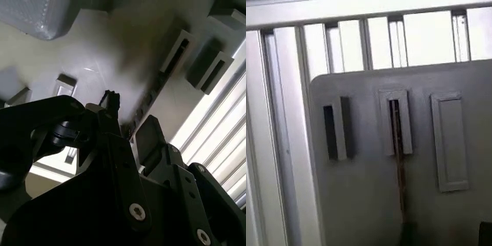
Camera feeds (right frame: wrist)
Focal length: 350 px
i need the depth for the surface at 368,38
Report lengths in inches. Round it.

~9 in

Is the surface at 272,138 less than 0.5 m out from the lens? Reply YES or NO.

YES

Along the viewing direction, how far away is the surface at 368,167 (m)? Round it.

~0.21 m

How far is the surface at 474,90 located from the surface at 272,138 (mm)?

~129 mm

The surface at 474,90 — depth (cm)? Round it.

~20 cm

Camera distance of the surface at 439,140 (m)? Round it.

~0.20 m

